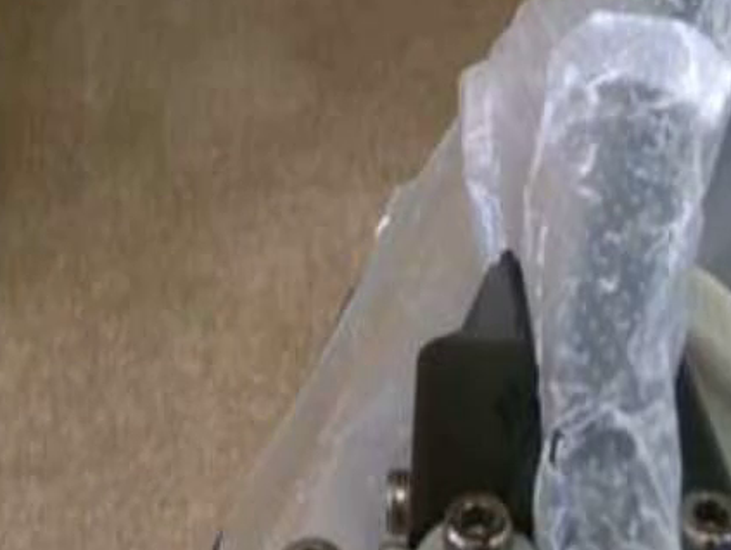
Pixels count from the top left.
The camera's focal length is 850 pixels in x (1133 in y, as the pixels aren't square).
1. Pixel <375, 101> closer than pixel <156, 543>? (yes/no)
no
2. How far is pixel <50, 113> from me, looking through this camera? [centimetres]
approx. 66.8cm
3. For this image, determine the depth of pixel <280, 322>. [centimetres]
approx. 56.0cm
